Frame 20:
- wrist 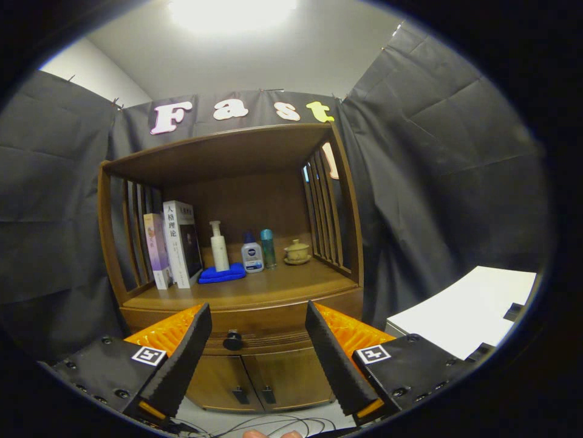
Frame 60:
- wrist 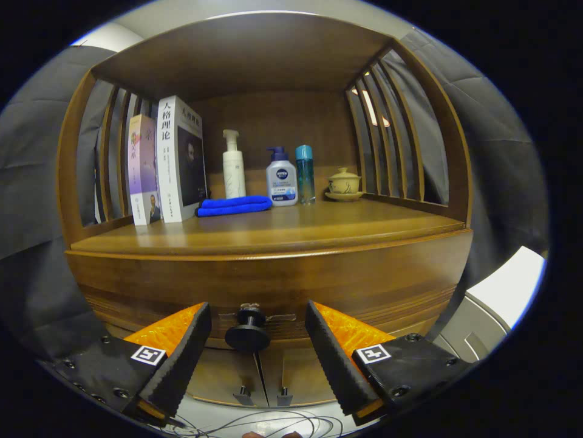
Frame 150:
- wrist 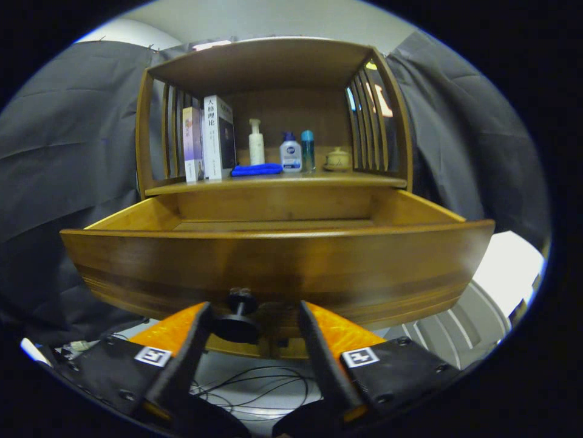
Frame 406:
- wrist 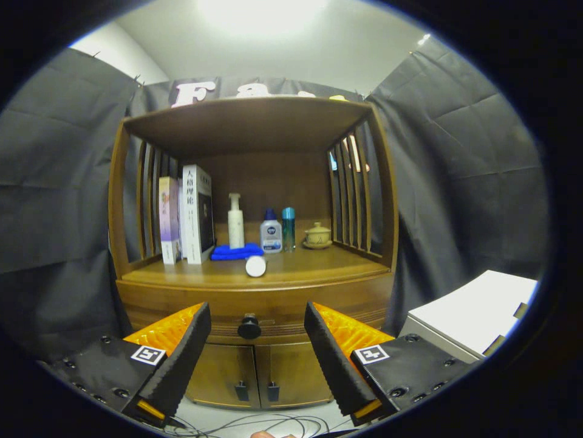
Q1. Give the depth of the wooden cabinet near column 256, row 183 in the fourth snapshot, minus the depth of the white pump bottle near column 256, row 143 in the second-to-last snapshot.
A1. 10.8 cm

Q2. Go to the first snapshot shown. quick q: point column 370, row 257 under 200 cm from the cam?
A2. yes

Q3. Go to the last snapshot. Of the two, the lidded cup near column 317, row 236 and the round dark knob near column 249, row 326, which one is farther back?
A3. the lidded cup

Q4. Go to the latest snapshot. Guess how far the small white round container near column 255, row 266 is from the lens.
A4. 33.5 cm

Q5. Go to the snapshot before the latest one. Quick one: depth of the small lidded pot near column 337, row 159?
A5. 55.0 cm

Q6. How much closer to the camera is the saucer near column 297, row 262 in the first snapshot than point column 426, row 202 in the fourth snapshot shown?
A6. 32.1 cm

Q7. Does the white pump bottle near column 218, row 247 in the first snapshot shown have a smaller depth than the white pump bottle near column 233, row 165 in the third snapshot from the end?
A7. no

